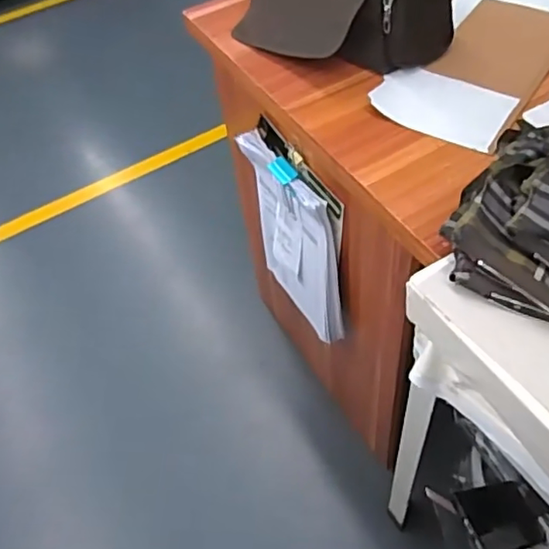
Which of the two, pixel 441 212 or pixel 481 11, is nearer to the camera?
pixel 441 212

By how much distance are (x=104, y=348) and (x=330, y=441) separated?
1.086 meters

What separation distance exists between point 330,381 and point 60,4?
2149mm

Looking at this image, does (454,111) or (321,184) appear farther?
(321,184)

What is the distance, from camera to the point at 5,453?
195.7 centimetres

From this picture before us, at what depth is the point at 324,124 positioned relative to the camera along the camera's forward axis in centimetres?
67.0

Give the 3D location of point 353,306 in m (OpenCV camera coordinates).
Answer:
(0.120, 0.045, 0.871)

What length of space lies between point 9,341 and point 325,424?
119.2 cm

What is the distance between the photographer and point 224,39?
0.794 metres

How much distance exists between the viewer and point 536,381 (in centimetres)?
47.6

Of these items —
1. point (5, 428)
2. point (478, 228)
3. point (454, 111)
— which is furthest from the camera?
point (5, 428)

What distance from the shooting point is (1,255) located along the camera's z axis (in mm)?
1860

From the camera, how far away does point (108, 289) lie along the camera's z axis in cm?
205.2

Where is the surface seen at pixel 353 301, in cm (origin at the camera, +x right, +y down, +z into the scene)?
(11.9, 3.8, 86.2)

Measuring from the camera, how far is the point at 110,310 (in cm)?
206.8

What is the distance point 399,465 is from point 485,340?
476 millimetres

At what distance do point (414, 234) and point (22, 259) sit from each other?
1637 mm

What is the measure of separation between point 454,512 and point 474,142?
1.370ft

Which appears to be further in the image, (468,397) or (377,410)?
(377,410)

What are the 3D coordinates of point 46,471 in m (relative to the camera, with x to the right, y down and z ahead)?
(-0.739, 0.634, 1.993)

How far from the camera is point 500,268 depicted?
486 mm

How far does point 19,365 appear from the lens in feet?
6.461

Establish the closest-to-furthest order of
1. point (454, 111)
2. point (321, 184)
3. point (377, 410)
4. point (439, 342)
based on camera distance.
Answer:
1. point (439, 342)
2. point (454, 111)
3. point (321, 184)
4. point (377, 410)
